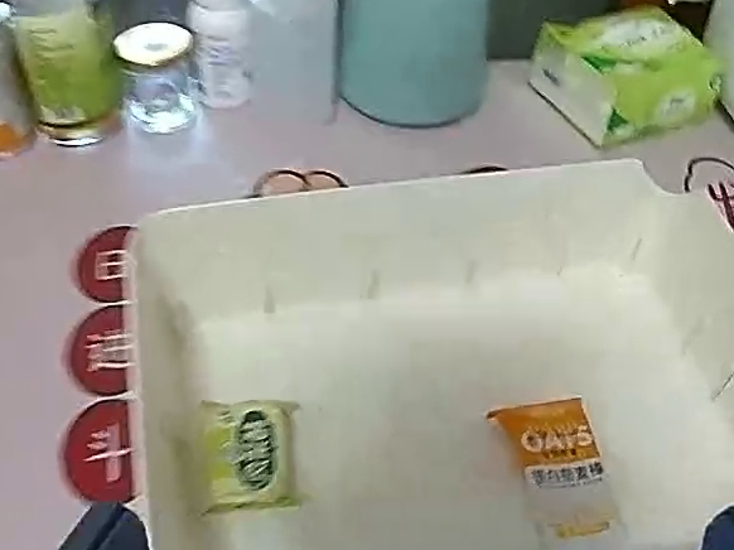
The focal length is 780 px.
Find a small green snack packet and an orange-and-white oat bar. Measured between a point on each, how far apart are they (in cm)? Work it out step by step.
Small green snack packet: at (251, 456), depth ≈ 36.8 cm
Orange-and-white oat bar: at (566, 487), depth ≈ 37.3 cm
Offset in the image plane ≈ 15.6 cm
Depth offset = 37.3 − 36.8 = 0.5 cm
Distance = √(offset in the image plane² + depth offset²) = √(15.6² + 0.5²) = 15.6 cm
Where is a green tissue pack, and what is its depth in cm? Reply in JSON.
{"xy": [629, 77], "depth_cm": 54.3}
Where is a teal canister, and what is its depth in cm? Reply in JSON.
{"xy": [418, 20], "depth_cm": 50.4}
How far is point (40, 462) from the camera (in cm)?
37.3
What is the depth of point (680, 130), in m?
0.606
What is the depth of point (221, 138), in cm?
55.0
